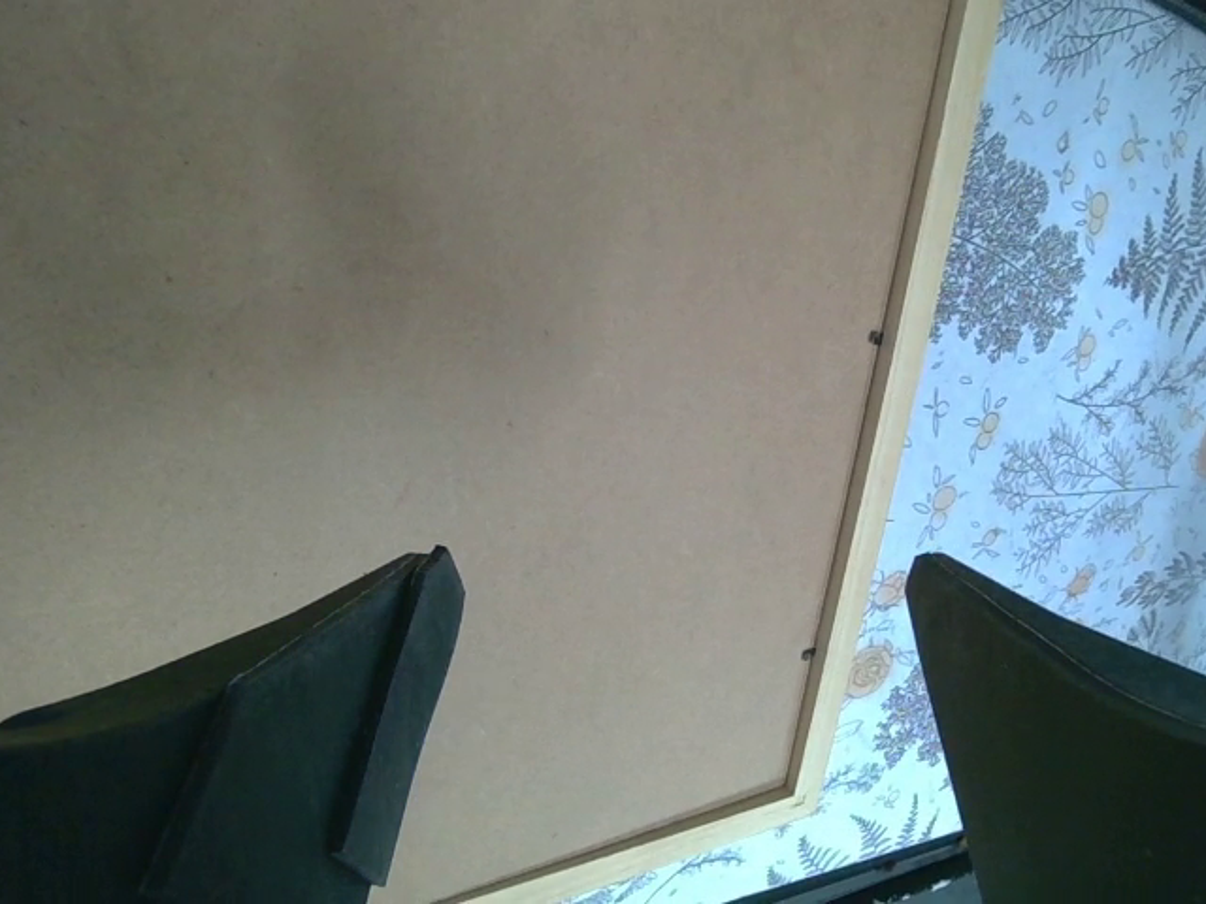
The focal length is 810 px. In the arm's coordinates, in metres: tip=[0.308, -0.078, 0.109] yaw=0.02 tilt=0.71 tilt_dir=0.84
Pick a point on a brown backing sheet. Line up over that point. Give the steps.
Brown backing sheet: at (377, 281)
Going straight down, the gripper lands at: (508, 420)
Offset right in the picture: about -0.030 m
Offset up in the picture: about 0.042 m
Picture right, in the arm's axes = (cos(yaw), sin(yaw)) = (cos(0.02), sin(0.02)) = (1.000, 0.020)
Picture up, in the arm's axes = (-sin(yaw), cos(yaw)) = (-0.020, 1.000)
Move = offset right * picture right + offset up * picture up = -0.030 * (1.000, 0.020) + 0.042 * (-0.020, 1.000) = (-0.031, 0.041) m
Target = tip + move = (0.308, -0.078) + (-0.031, 0.041) = (0.277, -0.037) m
Distance to move = sqrt((-0.031)^2 + 0.041^2) = 0.051 m
Lined up already (within 0.02 m)? 0.051 >= 0.02, so no
